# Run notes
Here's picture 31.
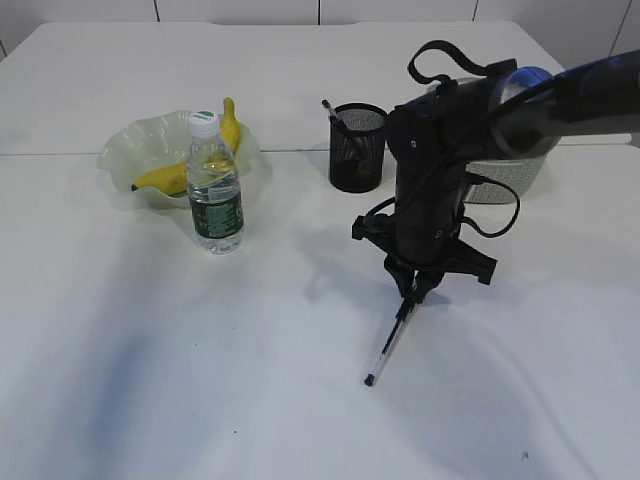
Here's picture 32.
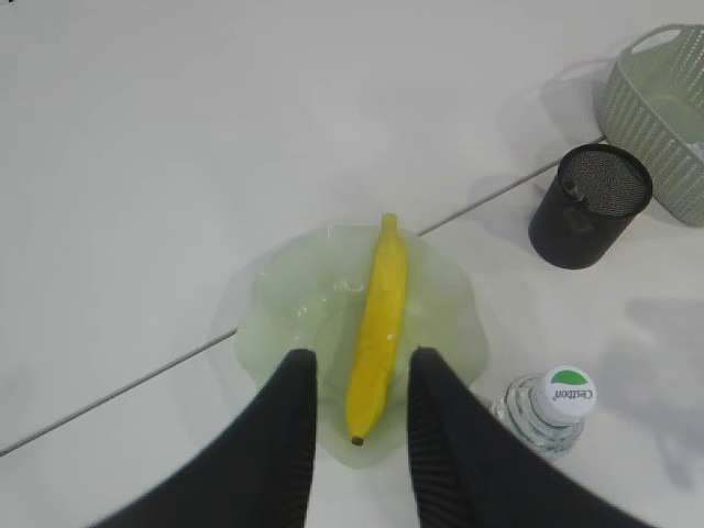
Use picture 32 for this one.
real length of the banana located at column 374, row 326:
190 millimeters
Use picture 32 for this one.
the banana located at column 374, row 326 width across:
39 millimeters
